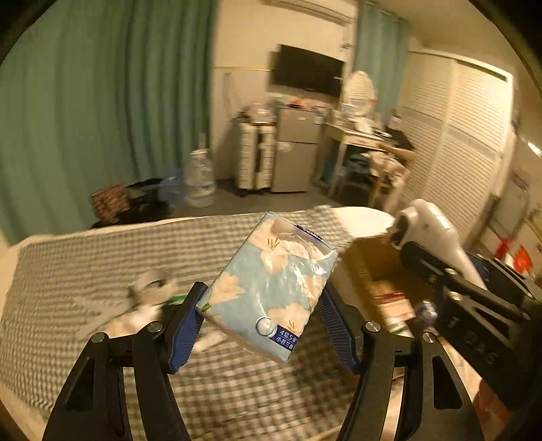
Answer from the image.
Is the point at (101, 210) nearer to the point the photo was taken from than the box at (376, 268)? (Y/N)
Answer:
N.
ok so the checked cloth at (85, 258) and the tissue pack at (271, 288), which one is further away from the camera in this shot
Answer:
The checked cloth.
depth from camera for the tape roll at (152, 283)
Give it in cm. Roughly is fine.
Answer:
~37 cm.
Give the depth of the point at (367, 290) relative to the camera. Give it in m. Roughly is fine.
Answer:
~0.27 m.
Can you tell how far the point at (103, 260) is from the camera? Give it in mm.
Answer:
~421 mm.
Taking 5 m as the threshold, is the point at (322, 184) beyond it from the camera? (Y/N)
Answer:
N.
